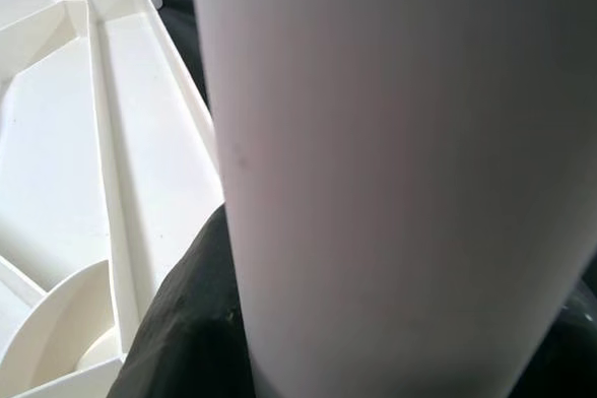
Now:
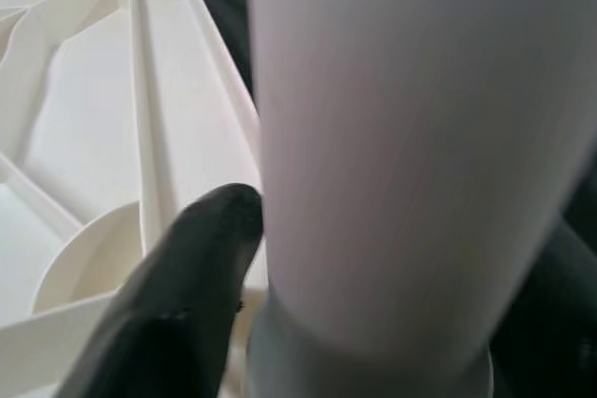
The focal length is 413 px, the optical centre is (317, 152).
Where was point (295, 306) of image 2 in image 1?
out of view
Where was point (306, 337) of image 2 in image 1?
out of view
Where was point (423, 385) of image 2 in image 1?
out of view
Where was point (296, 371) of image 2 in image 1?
out of view
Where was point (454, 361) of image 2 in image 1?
out of view
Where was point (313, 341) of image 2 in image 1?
out of view
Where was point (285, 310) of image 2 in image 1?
out of view
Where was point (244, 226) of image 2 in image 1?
on the gripper
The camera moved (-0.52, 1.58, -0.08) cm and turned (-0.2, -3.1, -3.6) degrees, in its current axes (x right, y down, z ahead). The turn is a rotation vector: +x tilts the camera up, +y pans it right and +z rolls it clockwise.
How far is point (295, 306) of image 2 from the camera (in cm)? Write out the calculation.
In image 1: out of view, so can't triangulate
Depth by eye ≈ 6.2 cm
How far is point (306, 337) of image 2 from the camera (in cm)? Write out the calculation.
In image 1: out of view, so can't triangulate
Depth by eye ≈ 6.2 cm
